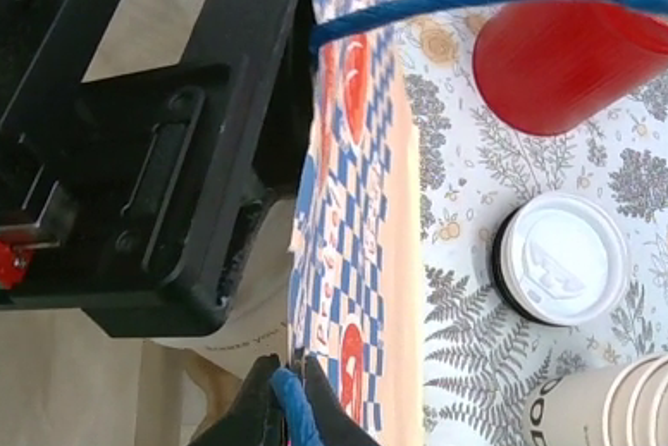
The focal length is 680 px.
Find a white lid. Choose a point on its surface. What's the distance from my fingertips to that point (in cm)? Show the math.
Where the fingertips would meet: pixel (288, 370), depth: about 14.9 cm
White lid: pixel (563, 250), depth: about 46.9 cm
Ahead = object depth - fingertip depth = 46.9 - 14.9 = 32.0 cm
Right of the fingertips: about 18.8 cm
Down from the fingertips: about -4.2 cm
Total distance = sqrt(ahead^2 + right^2 + down^2) = sqrt(32.0^2 + 18.8^2 + (-4.2)^2) = 37.4 cm
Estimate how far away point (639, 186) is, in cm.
52.6
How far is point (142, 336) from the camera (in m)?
0.12
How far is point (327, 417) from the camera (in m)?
0.10
